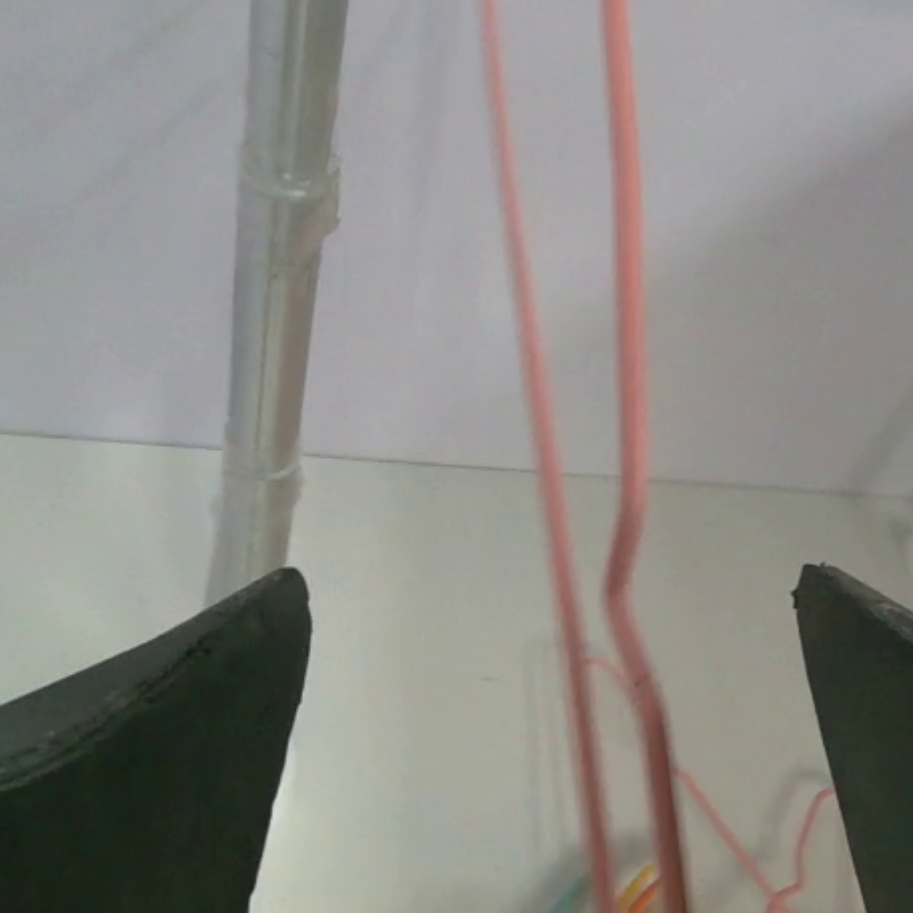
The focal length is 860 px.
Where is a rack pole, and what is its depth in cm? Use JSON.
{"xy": [291, 185], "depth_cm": 20.5}
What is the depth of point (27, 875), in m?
0.071
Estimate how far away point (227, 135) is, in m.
0.442
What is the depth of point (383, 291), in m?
0.526
